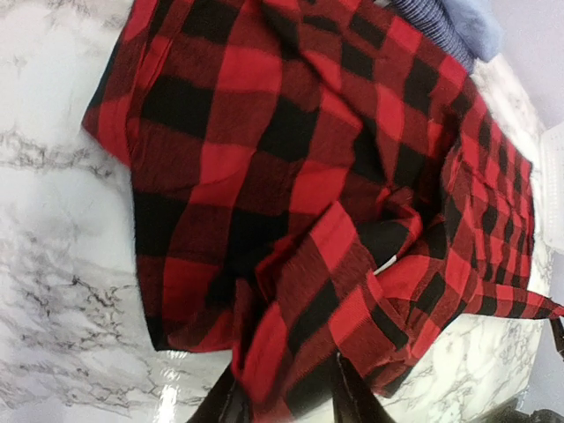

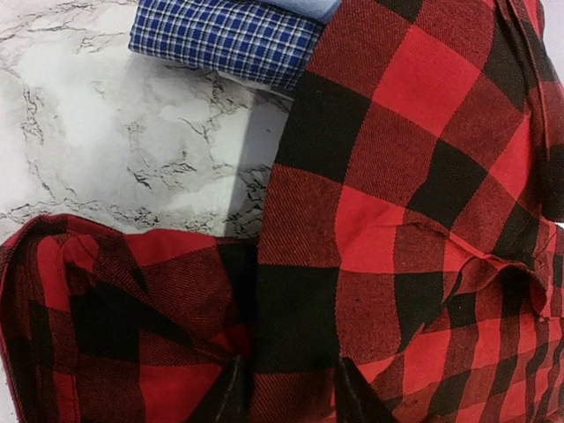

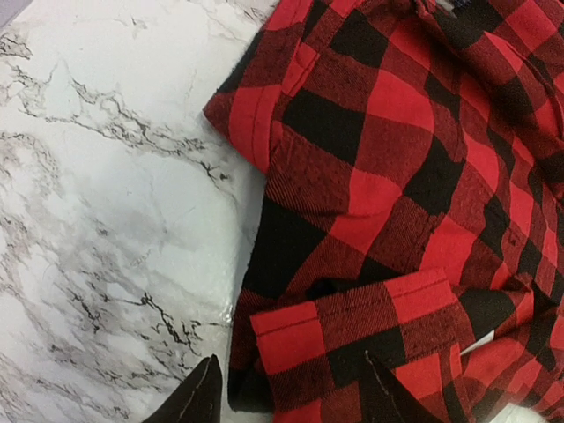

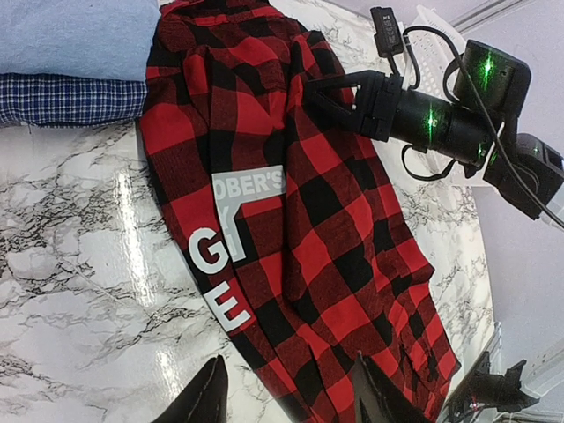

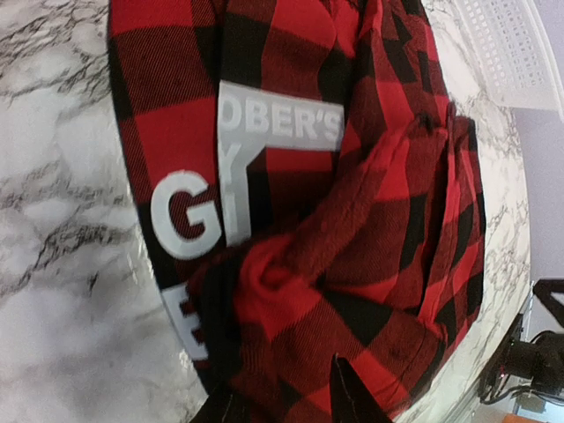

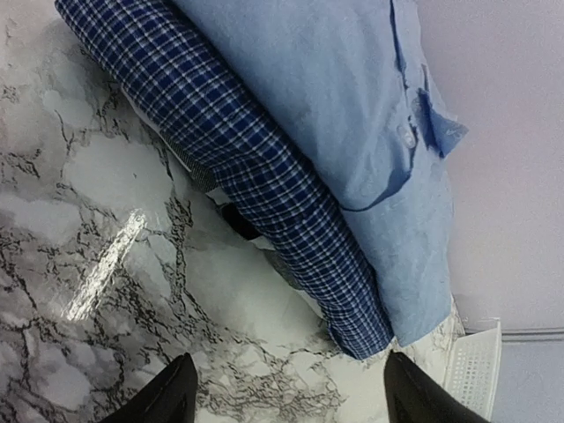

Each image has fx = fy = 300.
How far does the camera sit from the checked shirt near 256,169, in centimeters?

11.1

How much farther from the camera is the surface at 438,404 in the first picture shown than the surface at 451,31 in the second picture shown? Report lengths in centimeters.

20.3

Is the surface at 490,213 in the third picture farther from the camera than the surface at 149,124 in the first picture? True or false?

true

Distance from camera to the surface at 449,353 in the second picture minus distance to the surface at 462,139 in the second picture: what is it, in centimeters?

5.3

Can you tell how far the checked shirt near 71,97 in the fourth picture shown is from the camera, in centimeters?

14.5

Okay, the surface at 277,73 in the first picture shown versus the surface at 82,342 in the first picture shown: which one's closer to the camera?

surface at 82,342 in the first picture shown

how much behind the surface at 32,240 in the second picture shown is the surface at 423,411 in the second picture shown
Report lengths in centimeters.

7.0

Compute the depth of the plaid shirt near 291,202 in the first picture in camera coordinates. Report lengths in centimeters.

20.0

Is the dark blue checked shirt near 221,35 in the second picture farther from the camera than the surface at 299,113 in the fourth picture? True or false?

false

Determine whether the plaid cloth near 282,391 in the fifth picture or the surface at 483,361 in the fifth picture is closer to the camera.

plaid cloth near 282,391 in the fifth picture

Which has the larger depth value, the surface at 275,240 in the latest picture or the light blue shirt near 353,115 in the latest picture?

surface at 275,240 in the latest picture

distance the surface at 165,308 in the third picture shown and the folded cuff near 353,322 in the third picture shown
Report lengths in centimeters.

8.3

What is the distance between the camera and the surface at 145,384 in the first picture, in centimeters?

15.7

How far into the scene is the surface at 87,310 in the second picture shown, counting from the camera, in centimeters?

10.9

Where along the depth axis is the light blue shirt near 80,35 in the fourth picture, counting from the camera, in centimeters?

12.3

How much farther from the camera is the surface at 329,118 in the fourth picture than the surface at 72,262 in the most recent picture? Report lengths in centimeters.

21.2

